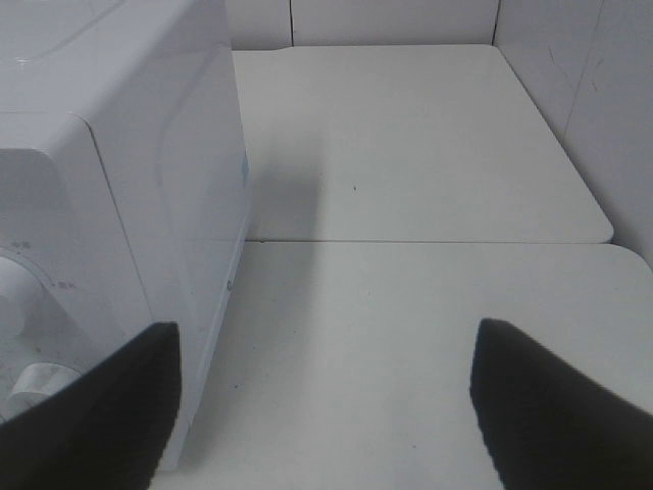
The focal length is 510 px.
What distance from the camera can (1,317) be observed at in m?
0.22

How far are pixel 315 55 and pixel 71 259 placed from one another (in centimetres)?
84.7

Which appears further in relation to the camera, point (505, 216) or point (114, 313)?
point (505, 216)

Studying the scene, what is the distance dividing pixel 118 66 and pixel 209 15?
0.17 meters

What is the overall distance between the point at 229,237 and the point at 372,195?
0.21 meters

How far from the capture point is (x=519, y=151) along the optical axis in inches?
27.01

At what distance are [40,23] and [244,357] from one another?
280 millimetres

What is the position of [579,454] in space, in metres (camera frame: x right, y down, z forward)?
(0.038, 0.034, 0.077)

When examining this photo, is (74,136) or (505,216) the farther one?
(505,216)

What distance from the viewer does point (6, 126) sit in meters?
0.21

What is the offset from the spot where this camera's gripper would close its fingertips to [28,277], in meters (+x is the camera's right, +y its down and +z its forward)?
(-0.132, -0.008, 0.107)

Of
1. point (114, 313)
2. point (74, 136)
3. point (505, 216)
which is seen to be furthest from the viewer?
point (505, 216)

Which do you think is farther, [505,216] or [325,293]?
[505,216]

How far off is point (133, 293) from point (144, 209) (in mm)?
45

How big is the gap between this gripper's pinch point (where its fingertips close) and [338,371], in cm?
30.8

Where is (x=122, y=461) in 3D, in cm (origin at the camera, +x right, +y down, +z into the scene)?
(-3.5, 4.1, 8.8)

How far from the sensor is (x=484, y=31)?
3.255 ft

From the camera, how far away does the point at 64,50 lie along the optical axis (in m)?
0.28

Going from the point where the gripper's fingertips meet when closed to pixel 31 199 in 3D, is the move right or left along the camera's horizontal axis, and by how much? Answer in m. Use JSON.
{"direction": "left", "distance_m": 0.119}

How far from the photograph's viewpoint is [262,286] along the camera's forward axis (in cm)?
49.3

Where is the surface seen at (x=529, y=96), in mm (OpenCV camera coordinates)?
(321, -204, 814)

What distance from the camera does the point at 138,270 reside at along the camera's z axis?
0.886 feet

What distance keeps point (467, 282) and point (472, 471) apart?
0.19 metres

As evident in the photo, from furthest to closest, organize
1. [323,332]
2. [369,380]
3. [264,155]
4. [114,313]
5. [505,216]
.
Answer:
[264,155] → [505,216] → [323,332] → [369,380] → [114,313]

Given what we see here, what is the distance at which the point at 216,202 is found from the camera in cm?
42.4

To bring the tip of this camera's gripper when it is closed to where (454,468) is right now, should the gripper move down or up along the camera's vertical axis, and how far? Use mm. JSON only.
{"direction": "down", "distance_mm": 134}

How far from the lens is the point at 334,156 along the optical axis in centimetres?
68.5
